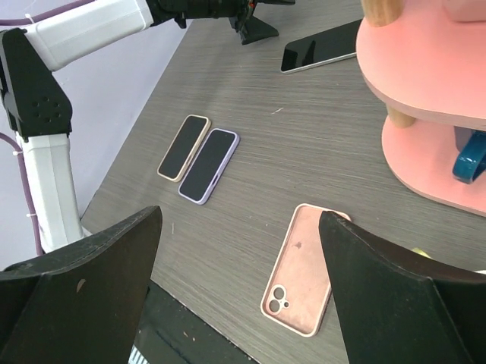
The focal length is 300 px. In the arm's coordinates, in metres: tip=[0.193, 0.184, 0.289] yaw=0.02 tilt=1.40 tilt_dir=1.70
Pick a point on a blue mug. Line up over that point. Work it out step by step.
Blue mug: pixel (469, 166)
Where the gripper would land: (361, 290)
Offset right in the image ≈ 0.124 m
Offset up in the image ≈ 0.071 m
Image right, in the arm's axes = (cos(yaw), sin(yaw)) = (cos(0.02), sin(0.02)) = (1.000, 0.020)
Image up, in the arm's axes = (-sin(yaw), cos(yaw)) = (-0.020, 1.000)
Move = offset right · image right + offset up · image up = 0.124 · (1.000, 0.020) + 0.071 · (-0.020, 1.000) = (0.123, 0.073) m
New position = tip + move = (0.193, 0.184) + (0.123, 0.073) = (0.316, 0.257) m
Length of the move = √(0.123² + 0.073²) = 0.143 m
Lined up before moving (within 0.02 m)? 0.143 ≥ 0.02, so no
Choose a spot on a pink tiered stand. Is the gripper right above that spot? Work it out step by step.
Pink tiered stand: pixel (422, 60)
Where the gripper would land: (361, 290)
Offset right in the image ≈ 0.110 m
Offset up in the image ≈ 0.132 m
Image right, in the arm's axes = (cos(yaw), sin(yaw)) = (cos(0.02), sin(0.02)) = (1.000, 0.020)
Image up, in the arm's axes = (-sin(yaw), cos(yaw)) = (-0.020, 1.000)
Move = offset right · image right + offset up · image up = 0.110 · (1.000, 0.020) + 0.132 · (-0.020, 1.000) = (0.107, 0.134) m
New position = tip + move = (0.193, 0.184) + (0.107, 0.134) = (0.300, 0.318) m
Length of the move = √(0.107² + 0.134²) = 0.171 m
Lined up (within 0.02 m)? 0.171 ≥ 0.02, so no
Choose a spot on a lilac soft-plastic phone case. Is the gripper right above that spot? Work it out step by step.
Lilac soft-plastic phone case: pixel (231, 149)
Where the gripper would land: (361, 290)
Offset right in the image ≈ -0.186 m
Offset up in the image ≈ 0.261 m
Image right, in the arm's axes = (cos(yaw), sin(yaw)) = (cos(0.02), sin(0.02)) = (1.000, 0.020)
Image up, in the arm's axes = (-sin(yaw), cos(yaw)) = (-0.020, 1.000)
Move = offset right · image right + offset up · image up = -0.186 · (1.000, 0.020) + 0.261 · (-0.020, 1.000) = (-0.191, 0.257) m
New position = tip + move = (0.193, 0.184) + (-0.191, 0.257) = (0.002, 0.441) m
Length of the move = √((-0.191)² + 0.257²) = 0.320 m
Lined up (within 0.02 m)? 0.320 ≥ 0.02, so no
